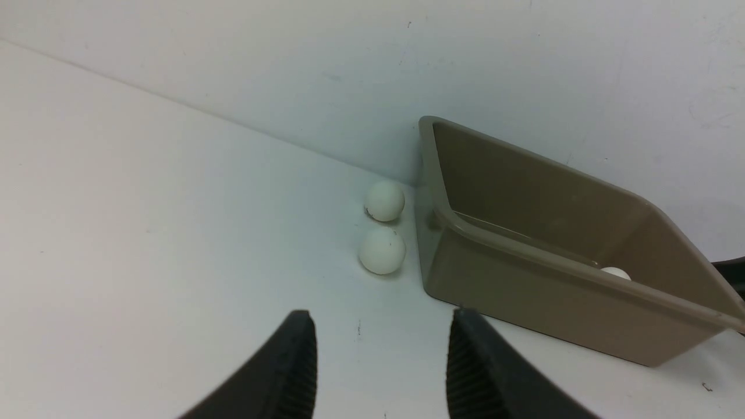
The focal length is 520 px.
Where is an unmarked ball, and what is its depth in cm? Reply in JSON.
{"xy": [384, 246], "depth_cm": 43.8}
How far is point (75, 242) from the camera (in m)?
0.330
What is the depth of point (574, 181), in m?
0.599
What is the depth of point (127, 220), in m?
0.366
